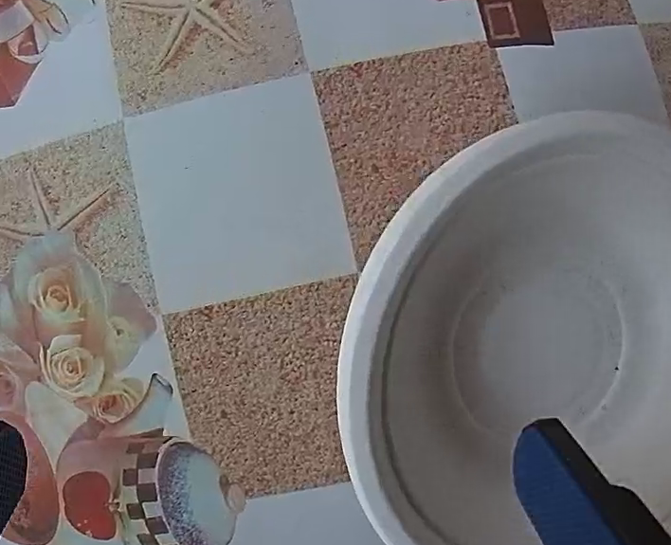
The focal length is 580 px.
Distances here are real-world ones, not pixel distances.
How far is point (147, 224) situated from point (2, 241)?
5.2 centimetres

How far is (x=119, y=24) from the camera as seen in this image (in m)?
0.171

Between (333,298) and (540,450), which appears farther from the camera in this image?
(333,298)

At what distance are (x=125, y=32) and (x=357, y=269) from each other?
108 mm

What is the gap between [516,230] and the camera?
15.8 centimetres

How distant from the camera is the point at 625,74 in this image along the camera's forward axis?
0.581ft

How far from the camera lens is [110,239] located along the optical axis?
0.172m

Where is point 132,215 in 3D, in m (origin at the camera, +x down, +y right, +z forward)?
(-0.018, -0.063, 0.172)

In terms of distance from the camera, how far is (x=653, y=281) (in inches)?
6.29

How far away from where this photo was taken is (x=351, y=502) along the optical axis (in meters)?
0.175

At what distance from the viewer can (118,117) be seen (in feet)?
0.563

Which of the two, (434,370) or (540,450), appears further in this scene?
(434,370)

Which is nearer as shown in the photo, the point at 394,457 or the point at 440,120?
the point at 394,457

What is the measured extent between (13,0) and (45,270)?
3.94 inches

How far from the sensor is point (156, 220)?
6.79 inches

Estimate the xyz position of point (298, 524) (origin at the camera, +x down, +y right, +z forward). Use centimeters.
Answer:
(8.1, -1.0, 17.5)

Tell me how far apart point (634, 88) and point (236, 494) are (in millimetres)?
190

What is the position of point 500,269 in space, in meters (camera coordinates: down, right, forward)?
(-0.001, 0.048, 0.166)

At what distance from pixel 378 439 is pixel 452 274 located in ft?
0.167

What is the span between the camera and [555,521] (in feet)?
0.293

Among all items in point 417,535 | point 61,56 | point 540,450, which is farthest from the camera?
point 61,56

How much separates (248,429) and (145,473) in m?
0.038

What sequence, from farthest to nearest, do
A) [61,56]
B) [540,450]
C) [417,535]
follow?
[61,56], [417,535], [540,450]
